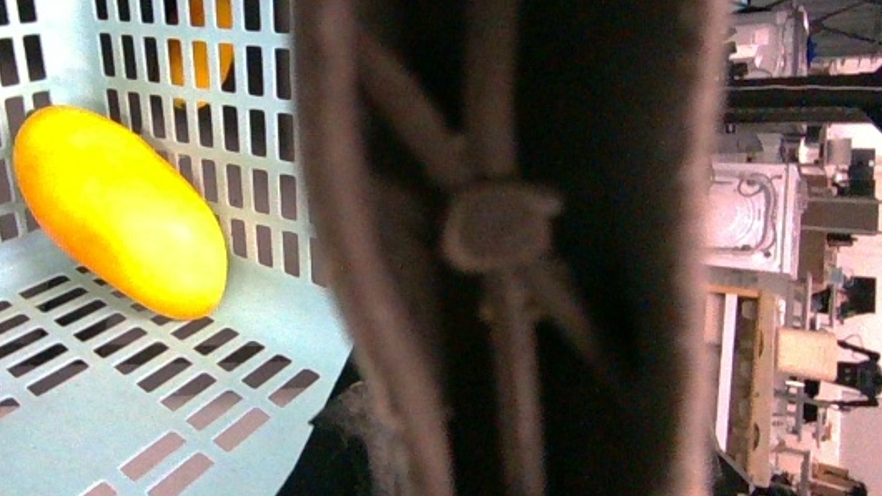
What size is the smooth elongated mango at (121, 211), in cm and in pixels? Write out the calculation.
Real size ~ 11.9 cm
Edge pixels: (25, 122), (216, 300)
Size in pixels = sqrt((216 - 25)**2 + (300 - 122)**2) = 261 px
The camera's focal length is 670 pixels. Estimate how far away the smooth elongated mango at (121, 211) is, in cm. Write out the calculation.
Distance = focal length * real size / size in pixels = 670 * 11.9 / 261 = 30.5 cm
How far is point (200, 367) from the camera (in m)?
0.279
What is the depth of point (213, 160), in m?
0.305
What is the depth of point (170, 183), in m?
0.309
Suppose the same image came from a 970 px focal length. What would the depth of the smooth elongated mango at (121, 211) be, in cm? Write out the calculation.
Distance = focal length * real size / size in pixels = 970 * 11.9 / 261 = 44.2 cm
